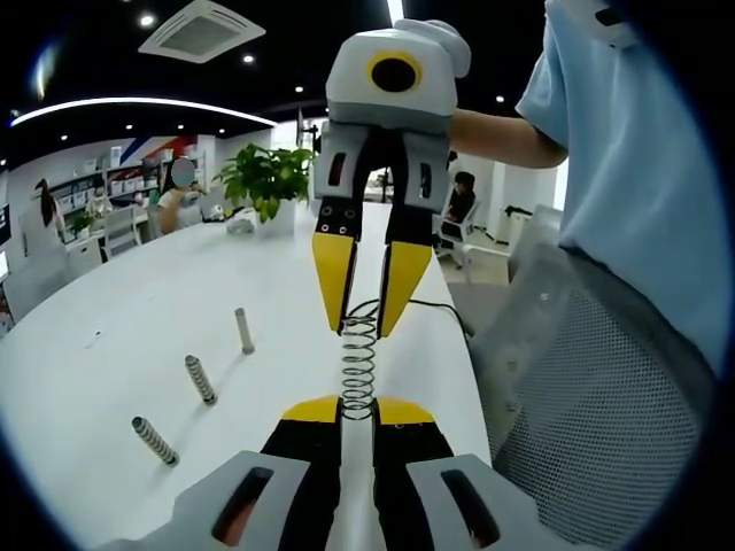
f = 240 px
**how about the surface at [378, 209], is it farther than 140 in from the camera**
no

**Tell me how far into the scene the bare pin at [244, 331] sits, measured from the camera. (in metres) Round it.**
The bare pin at [244, 331] sits about 0.25 m away.

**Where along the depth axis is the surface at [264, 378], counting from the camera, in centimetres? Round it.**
About 23 cm from the camera.

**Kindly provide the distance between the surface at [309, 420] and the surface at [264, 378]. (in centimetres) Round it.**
About 18 cm.

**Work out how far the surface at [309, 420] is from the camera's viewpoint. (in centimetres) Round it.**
The surface at [309, 420] sits about 8 cm away.

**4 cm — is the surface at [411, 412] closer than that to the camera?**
no

